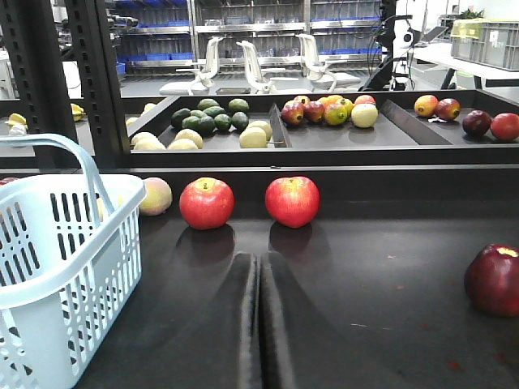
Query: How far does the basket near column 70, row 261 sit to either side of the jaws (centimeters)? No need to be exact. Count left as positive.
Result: 17
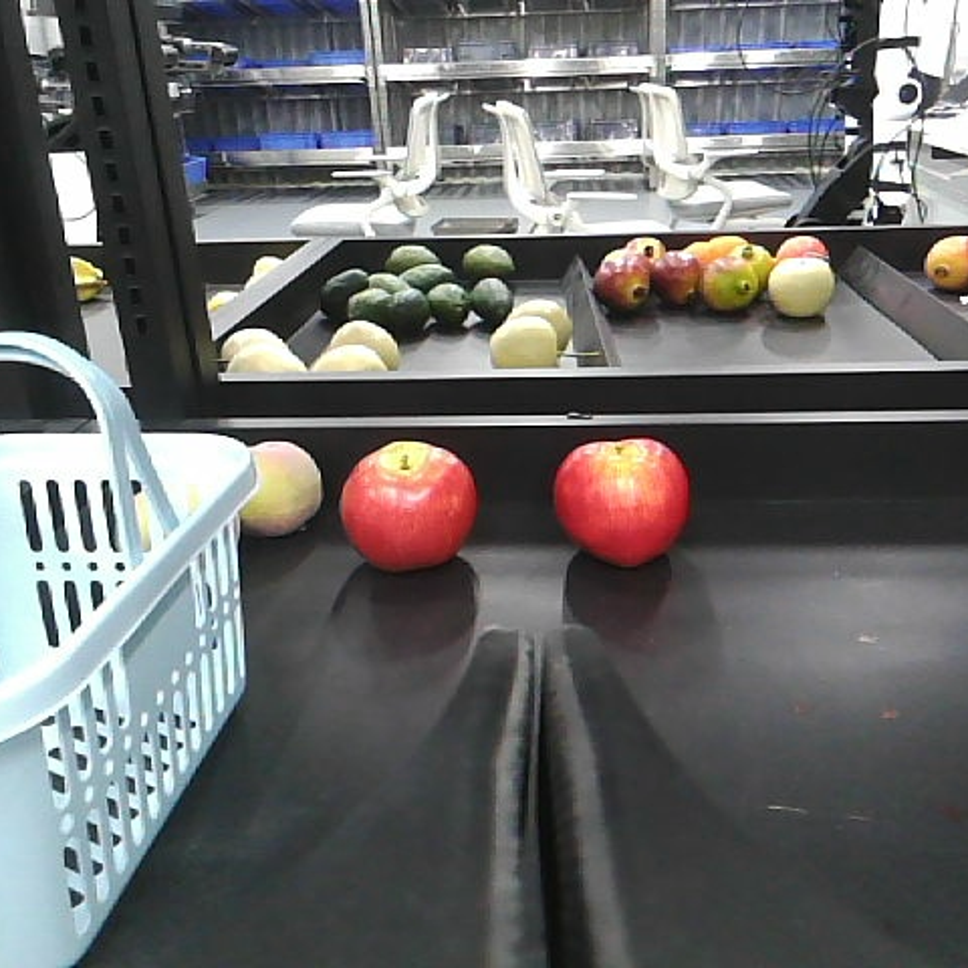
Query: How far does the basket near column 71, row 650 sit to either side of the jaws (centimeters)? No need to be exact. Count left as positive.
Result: 17
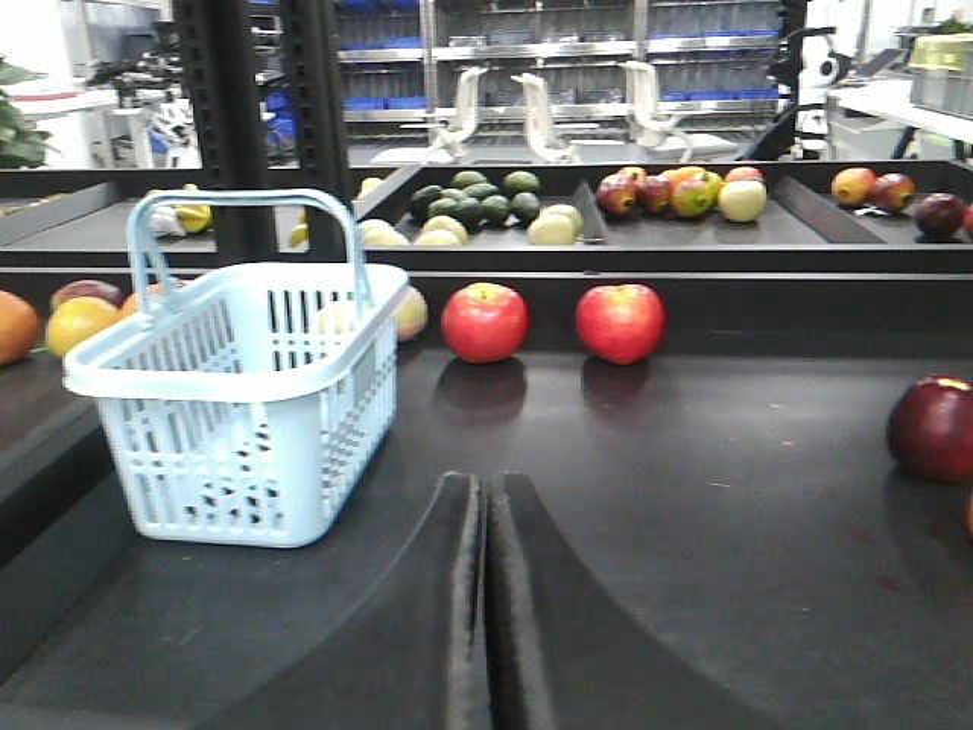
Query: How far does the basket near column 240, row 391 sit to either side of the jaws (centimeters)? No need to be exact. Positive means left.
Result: 15
